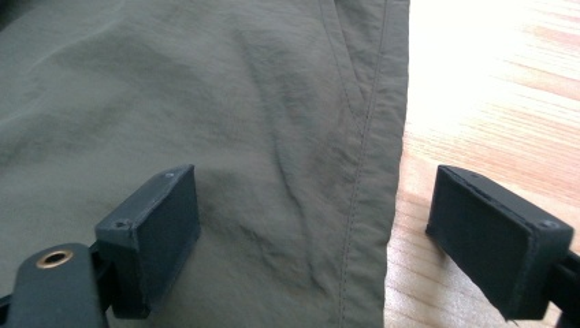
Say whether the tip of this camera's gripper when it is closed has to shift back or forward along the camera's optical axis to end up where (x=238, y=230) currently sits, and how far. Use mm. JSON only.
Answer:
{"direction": "back", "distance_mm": 24}

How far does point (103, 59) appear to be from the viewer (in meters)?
0.123

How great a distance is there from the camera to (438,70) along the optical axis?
13.9cm

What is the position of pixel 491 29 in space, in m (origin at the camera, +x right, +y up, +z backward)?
(0.104, 0.069, -0.152)

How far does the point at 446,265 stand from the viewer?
0.097m

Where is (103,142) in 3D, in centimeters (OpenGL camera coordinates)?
(-6.5, 0.7, -10.3)

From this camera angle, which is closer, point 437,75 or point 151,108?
point 151,108

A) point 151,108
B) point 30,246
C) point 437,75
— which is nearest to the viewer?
point 30,246

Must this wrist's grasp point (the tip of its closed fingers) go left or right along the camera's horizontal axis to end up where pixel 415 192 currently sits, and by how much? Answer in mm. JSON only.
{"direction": "right", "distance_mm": 38}

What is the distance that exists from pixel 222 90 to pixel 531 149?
0.129 meters

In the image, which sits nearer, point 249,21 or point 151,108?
point 151,108

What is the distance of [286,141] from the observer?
0.392 feet

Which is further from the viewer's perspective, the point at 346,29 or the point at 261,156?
the point at 346,29

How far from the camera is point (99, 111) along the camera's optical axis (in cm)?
10.9

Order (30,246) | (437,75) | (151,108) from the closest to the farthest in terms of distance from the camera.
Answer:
(30,246) → (151,108) → (437,75)

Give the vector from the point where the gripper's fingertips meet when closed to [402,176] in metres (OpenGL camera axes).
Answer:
(0.034, 0.001, -0.001)

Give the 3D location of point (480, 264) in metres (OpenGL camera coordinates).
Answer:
(0.046, -0.024, -0.071)

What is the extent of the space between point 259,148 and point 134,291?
0.067 metres

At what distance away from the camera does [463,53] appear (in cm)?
14.4

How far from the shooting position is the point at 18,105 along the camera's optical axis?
0.110 metres

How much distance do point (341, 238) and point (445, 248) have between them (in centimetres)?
3.3

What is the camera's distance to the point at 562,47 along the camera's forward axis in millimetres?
145

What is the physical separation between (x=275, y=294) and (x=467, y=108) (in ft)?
0.364

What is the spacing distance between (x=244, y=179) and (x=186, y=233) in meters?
0.029

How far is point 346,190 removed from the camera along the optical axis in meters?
0.109

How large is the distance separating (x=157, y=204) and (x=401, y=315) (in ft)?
0.255

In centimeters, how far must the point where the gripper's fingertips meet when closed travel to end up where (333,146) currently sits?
1.7
